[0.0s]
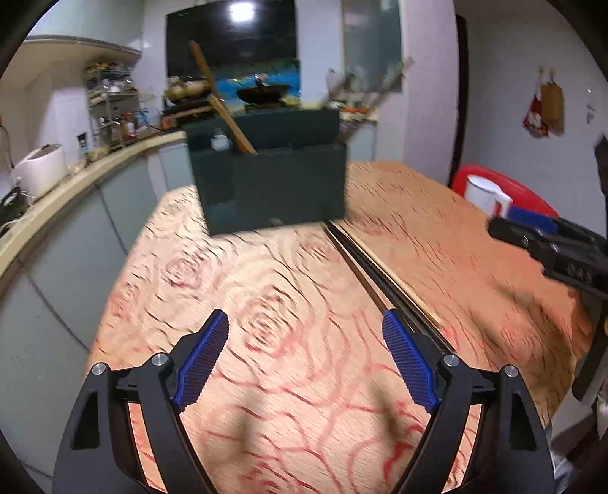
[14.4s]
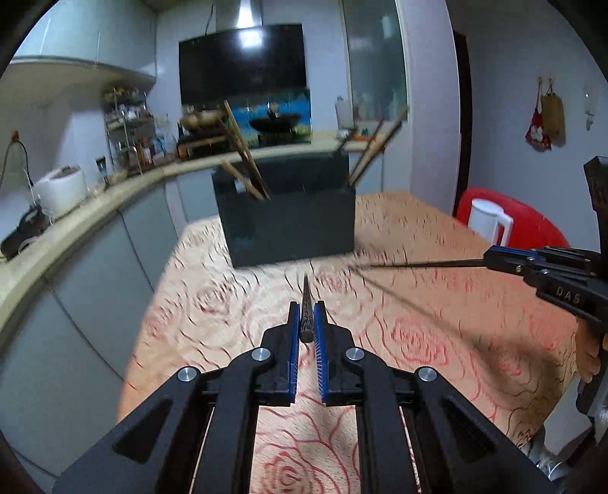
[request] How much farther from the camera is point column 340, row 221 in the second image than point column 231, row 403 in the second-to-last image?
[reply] 21.9 centimetres
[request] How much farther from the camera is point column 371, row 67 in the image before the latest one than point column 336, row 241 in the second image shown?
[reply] 56.9 centimetres
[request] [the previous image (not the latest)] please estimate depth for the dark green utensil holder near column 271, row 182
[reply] 29.4 centimetres
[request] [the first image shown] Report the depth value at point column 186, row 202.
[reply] 44.3 centimetres
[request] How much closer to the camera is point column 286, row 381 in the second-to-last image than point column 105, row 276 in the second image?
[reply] 37.9 centimetres
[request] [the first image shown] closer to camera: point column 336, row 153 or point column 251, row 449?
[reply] point column 251, row 449
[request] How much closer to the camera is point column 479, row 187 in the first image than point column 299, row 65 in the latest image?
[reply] 59.3 centimetres
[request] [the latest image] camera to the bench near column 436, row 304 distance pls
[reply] 27.2 centimetres
